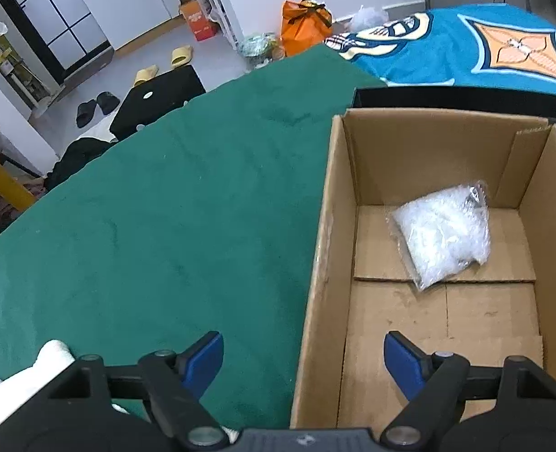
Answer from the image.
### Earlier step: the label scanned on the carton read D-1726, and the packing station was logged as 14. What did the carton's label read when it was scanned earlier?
The carton's label read D-1726.

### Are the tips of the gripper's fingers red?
No, they're blue.

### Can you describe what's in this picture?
A gripper with dark arms and blue tips is over a green surface and an open cardboard box holding a clear bag of something white, with slippers and other household items on the floor behind.

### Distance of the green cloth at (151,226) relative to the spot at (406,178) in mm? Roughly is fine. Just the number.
270

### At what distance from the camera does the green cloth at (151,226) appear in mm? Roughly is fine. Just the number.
362

